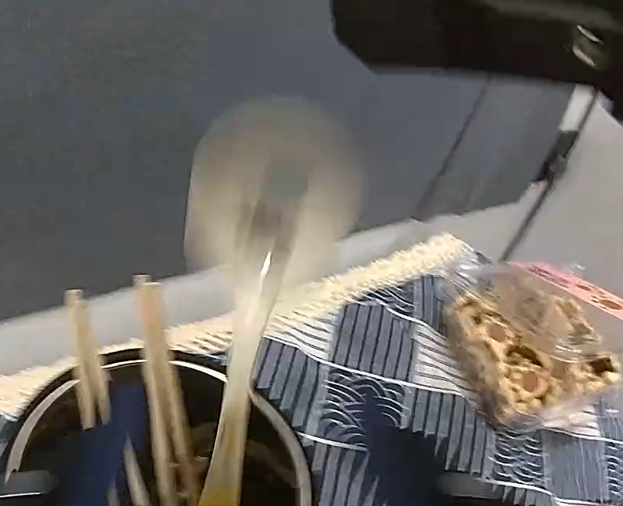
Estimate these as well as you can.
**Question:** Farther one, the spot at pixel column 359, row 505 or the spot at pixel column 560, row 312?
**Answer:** the spot at pixel column 560, row 312

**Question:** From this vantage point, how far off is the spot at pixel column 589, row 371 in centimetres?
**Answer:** around 43.0cm

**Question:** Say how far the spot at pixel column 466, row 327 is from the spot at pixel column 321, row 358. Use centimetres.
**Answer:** around 13.6cm

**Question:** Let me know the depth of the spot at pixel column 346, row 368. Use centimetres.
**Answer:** around 39.3cm

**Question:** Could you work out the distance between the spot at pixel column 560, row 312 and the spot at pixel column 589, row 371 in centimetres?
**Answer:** around 7.4cm

